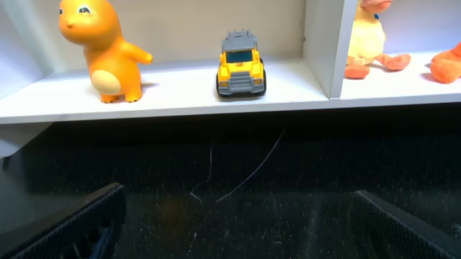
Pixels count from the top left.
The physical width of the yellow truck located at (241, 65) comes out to 54 mm.
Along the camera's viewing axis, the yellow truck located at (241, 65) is 283 mm out.
